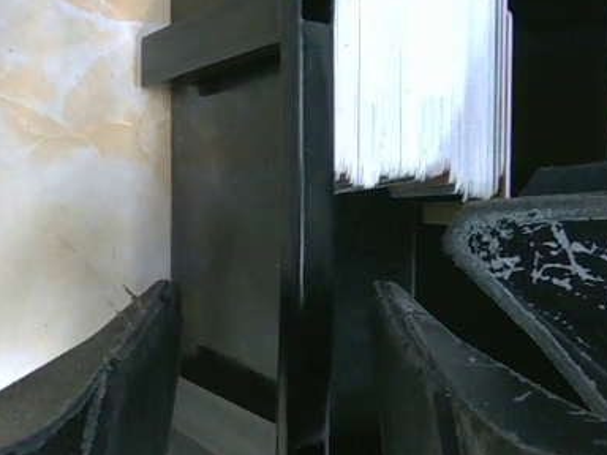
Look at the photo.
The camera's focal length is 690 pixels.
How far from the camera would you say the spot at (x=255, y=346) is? It's 154 mm away.
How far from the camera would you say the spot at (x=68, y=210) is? It's 180 mm away.
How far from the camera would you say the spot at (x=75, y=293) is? It's 182 mm away.
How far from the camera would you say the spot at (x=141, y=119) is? It's 192 mm away.
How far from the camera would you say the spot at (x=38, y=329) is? It's 177 mm away.
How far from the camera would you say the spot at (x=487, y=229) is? It's 135 mm away.
